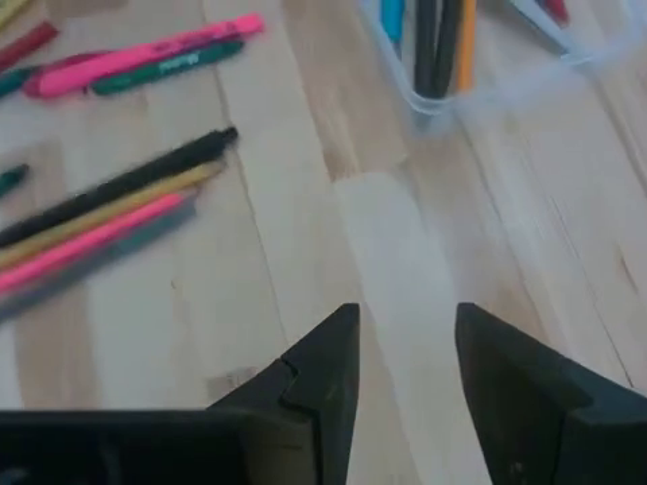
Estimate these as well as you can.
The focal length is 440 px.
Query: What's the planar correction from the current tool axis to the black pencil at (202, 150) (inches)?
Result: left: 3.9 in / up: 0.9 in
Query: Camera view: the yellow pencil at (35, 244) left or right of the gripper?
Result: left
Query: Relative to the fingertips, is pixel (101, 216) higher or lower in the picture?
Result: higher
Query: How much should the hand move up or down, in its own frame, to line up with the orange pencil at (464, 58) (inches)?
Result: up: 2.7 in
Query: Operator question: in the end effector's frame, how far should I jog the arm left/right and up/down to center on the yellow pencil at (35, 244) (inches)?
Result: left: 7.3 in / down: 0.9 in
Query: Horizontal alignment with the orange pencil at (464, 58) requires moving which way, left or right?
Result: right
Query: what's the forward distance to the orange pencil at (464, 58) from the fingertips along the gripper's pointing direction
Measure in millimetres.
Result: roughly 166 mm
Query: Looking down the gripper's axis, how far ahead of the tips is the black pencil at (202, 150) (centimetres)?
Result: roughly 14.2 cm
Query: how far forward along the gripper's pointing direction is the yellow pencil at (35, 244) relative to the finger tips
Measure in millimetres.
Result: roughly 117 mm
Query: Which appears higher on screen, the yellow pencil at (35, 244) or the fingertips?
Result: the yellow pencil at (35, 244)
